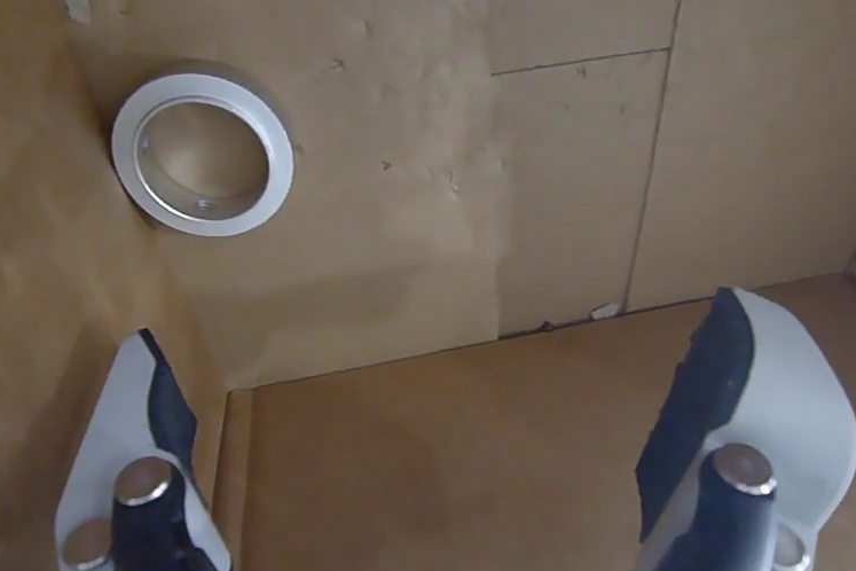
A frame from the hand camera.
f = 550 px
**Question:** How wide is the white tape roll where the fingers would close on it?
**Answer:** 0.050 m

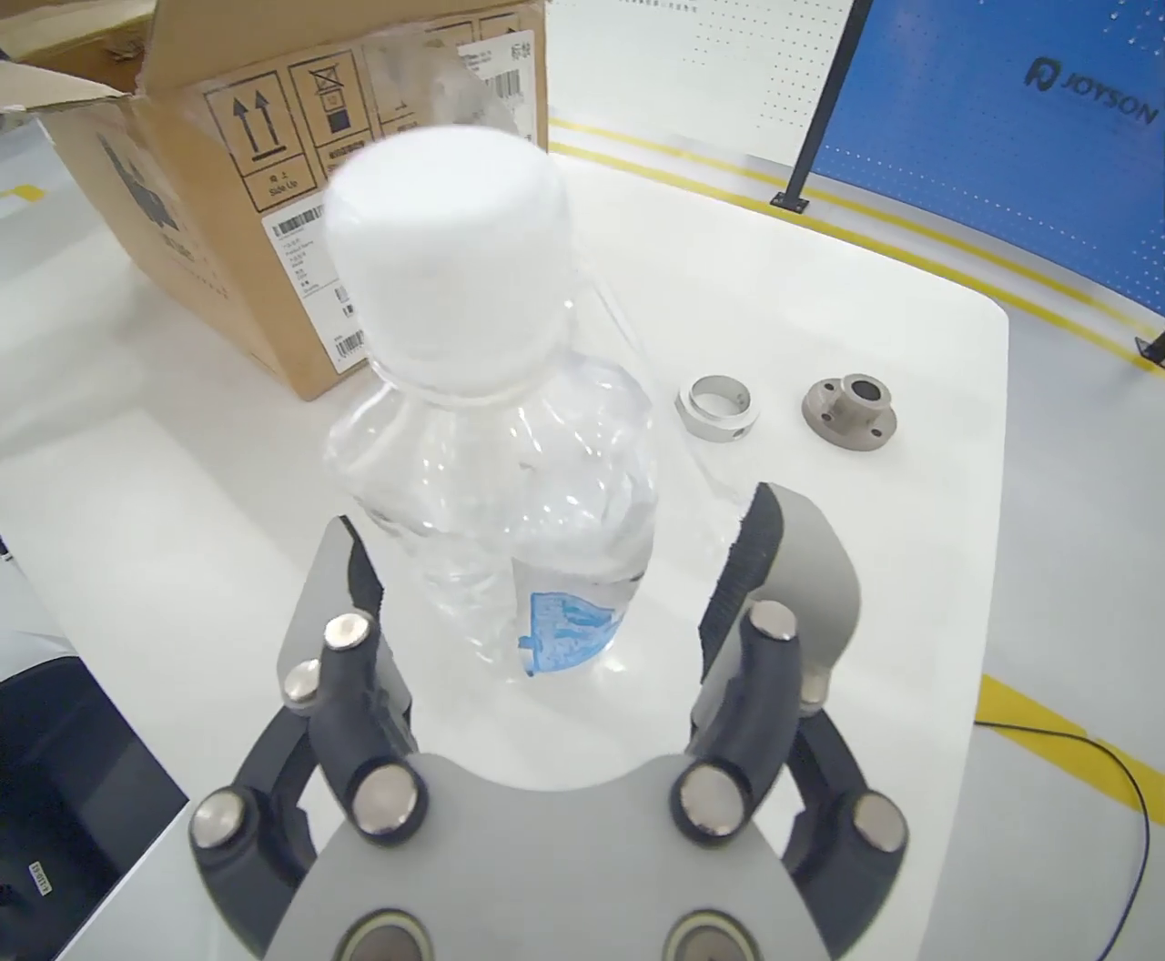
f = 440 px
**Question:** How wide is the small metal flange @ (851, 411) where the fingers would close on it?
**Answer:** 0.046 m

